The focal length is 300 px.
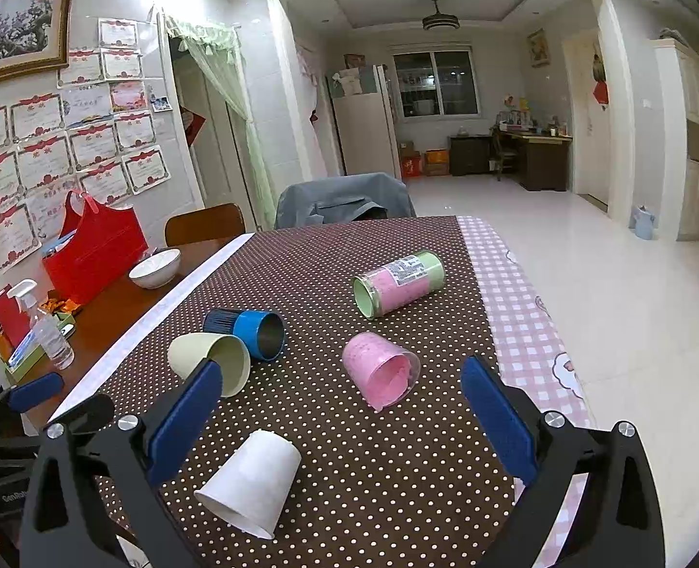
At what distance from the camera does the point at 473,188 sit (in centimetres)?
356.5

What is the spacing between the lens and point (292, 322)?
0.467m

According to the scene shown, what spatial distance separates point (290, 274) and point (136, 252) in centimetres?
76.6

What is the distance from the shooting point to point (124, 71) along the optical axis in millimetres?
861

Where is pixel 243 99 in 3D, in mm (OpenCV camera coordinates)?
(-847, -1476, 1966)

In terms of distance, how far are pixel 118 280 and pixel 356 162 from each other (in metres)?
3.424

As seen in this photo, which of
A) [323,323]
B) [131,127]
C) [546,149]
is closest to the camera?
[323,323]

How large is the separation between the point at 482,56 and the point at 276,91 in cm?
378.2

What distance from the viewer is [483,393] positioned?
9.2 centimetres

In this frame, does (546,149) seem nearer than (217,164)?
No

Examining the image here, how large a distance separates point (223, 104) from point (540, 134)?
3.813 metres

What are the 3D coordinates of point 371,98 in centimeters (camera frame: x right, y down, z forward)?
(28.6, -232.9, 323.5)

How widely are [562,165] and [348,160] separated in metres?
2.913

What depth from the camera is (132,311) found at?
0.593 metres

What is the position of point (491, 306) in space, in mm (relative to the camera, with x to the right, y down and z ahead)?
(214, 34, 415)

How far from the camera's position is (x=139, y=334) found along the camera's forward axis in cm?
49.1

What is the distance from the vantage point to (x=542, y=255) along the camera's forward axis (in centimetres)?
186.7

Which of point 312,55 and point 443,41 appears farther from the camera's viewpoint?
point 443,41

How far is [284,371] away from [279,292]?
0.213 metres

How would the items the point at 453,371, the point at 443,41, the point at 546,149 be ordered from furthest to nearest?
the point at 443,41, the point at 546,149, the point at 453,371

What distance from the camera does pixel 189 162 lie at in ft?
4.830

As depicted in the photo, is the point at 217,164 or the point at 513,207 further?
the point at 513,207

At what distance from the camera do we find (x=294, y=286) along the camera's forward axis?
22.27 inches
